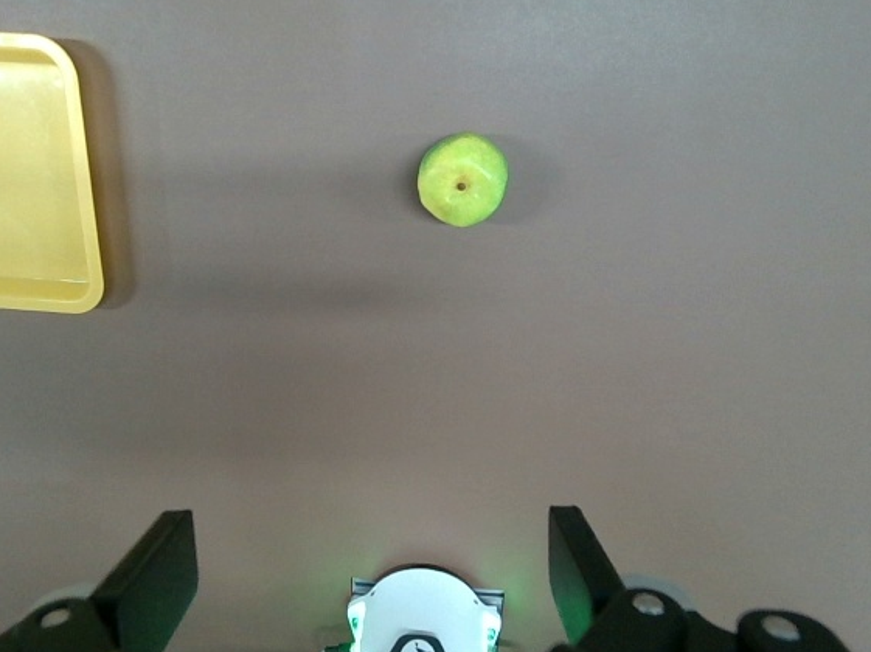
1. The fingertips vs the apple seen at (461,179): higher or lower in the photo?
Lower.
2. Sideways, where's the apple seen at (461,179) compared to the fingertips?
Right by 5.5cm.
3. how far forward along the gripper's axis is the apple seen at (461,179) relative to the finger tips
Around 34.8cm.
